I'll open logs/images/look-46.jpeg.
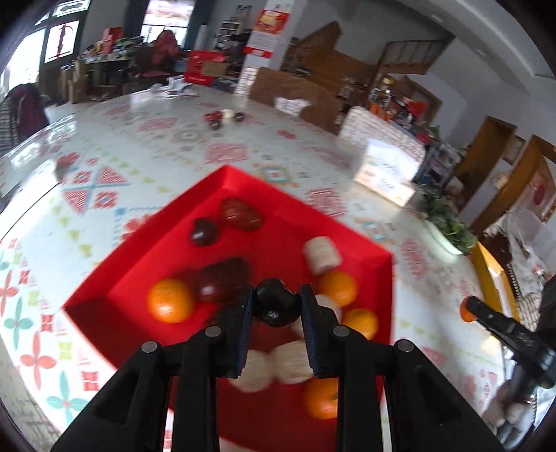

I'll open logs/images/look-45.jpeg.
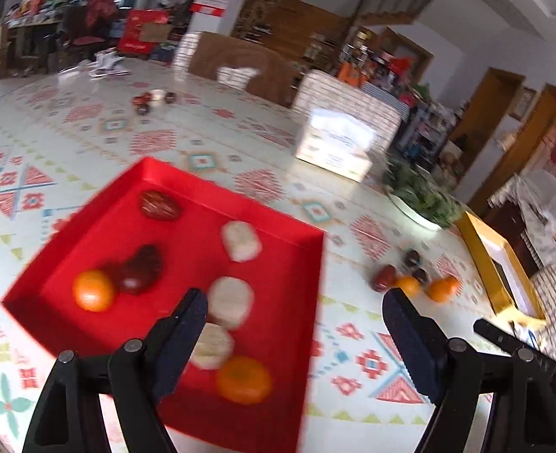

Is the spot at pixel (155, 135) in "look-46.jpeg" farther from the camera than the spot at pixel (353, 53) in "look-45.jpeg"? No
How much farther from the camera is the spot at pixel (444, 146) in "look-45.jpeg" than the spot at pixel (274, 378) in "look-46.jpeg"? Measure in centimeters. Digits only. 313.8
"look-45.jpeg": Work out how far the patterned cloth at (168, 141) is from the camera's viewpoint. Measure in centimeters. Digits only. 37.5
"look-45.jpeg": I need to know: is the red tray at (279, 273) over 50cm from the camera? No
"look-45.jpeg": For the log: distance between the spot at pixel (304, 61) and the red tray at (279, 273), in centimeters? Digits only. 363.0
